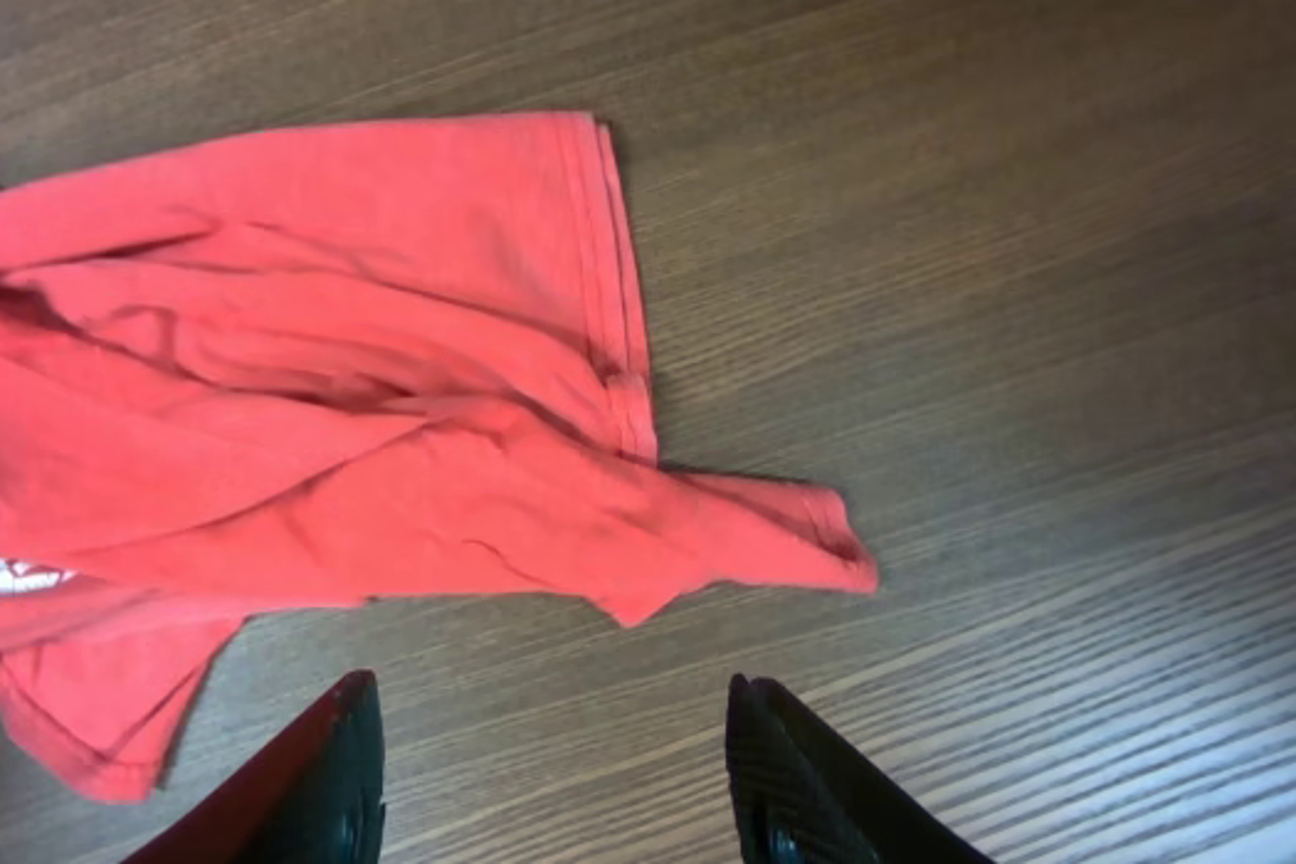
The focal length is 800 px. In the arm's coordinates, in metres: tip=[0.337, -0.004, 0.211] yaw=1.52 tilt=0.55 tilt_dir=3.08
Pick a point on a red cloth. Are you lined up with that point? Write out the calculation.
Red cloth: pixel (230, 383)
Going straight down, the gripper lands at: (570, 575)
Gap right in the image ≈ -0.138 m
Gap up in the image ≈ 0.074 m
Image right, in the arm's axes = (cos(yaw), sin(yaw)) = (cos(1.52), sin(1.52)) = (0.051, 0.999)
Image up, in the arm's axes = (-sin(yaw), cos(yaw)) = (-0.999, 0.051)
Move = gap right * image right + gap up * image up = -0.138 * (0.051, 0.999) + 0.074 * (-0.999, 0.051) = (-0.081, -0.134) m
New position = tip + move = (0.337, -0.004) + (-0.081, -0.134) = (0.256, -0.138) m
Length of the move = sqrt((-0.081)^2 + (-0.134)^2) = 0.157 m
Lined up (within 0.02 m)? 0.157 >= 0.02, so no
